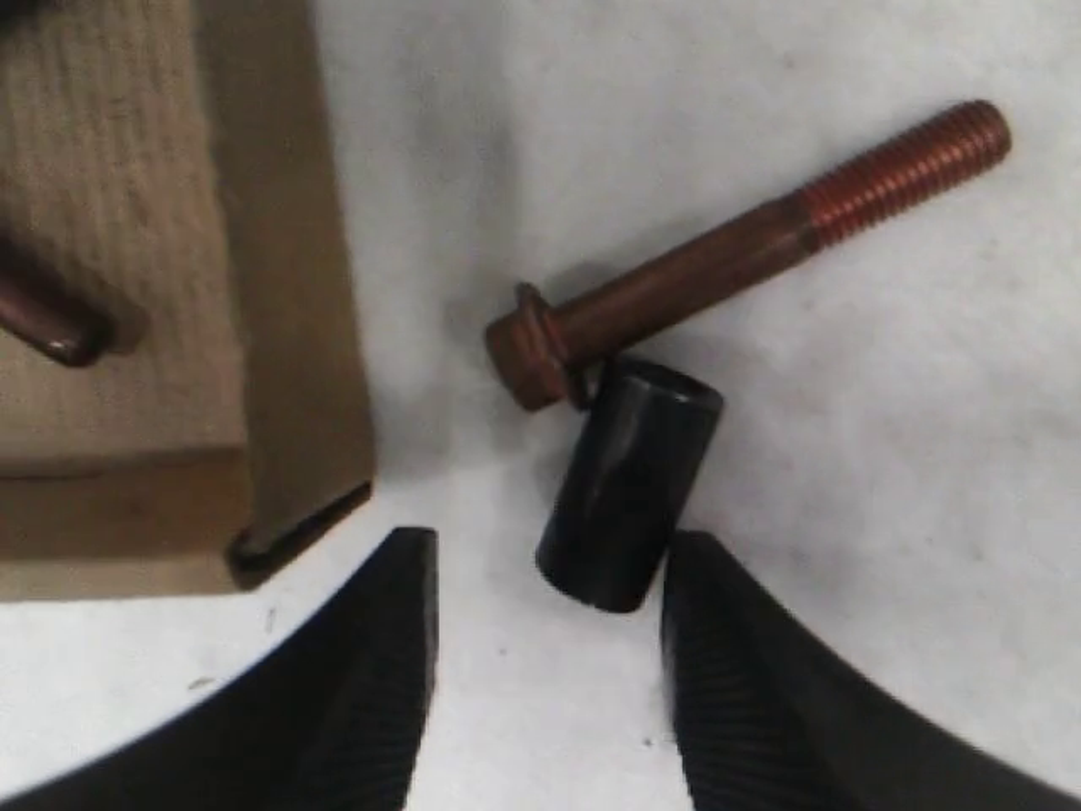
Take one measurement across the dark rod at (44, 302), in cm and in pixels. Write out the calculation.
True size ≈ 1.1 cm
Edge pixels: (16, 337), (61, 282)
Size in pixels = √((61 - 16)² + (337 - 282)²) = 71 px
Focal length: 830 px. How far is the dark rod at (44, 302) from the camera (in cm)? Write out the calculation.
Distance from the camera = focal length × true size / size in pixels = 830 × 1.1 / 71 = 12.9 cm
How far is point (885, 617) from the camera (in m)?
0.13
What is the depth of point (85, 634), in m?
0.16
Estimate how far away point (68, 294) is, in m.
0.14
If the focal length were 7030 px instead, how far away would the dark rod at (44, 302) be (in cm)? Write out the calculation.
Distance from the camera = focal length × true size / size in pixels = 7030 × 1.1 / 71 = 108.9 cm
